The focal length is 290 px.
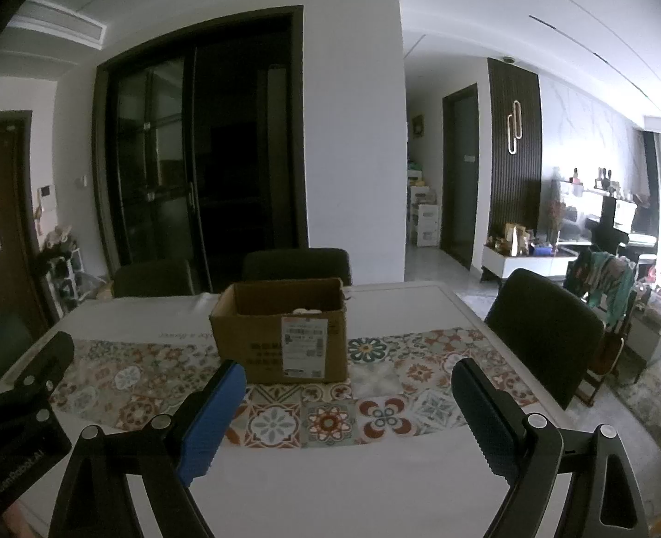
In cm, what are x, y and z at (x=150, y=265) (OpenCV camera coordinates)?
(-68.4, -2.1, 92.7)

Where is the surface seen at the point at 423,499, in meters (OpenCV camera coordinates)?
(0.114, 0.295, 0.262)

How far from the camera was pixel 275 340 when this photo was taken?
464mm

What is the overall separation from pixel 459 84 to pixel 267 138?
8.067 ft

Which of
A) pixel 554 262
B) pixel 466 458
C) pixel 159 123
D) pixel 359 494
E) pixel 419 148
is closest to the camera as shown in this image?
pixel 359 494

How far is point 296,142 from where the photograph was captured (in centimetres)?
150.1

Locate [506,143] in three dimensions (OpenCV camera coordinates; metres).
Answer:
(1.682, -1.243, 2.197)

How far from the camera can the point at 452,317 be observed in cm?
69.0

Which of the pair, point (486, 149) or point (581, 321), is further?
point (486, 149)

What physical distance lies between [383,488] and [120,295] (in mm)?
1110

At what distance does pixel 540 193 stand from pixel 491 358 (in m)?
2.829

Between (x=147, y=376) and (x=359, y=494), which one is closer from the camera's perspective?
(x=359, y=494)

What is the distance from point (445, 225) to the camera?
364.7 centimetres

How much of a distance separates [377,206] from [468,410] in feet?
5.371

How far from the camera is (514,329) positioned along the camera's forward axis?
1.935ft

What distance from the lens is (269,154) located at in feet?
5.477

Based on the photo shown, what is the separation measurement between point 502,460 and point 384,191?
65.66 inches

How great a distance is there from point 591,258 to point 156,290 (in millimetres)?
1992

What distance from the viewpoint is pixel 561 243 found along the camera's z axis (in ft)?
7.865

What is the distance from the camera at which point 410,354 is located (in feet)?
1.856

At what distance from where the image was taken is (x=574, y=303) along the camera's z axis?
0.461 m

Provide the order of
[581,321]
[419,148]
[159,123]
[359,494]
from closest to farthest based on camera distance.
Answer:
1. [359,494]
2. [581,321]
3. [159,123]
4. [419,148]

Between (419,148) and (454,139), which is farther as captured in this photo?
(419,148)
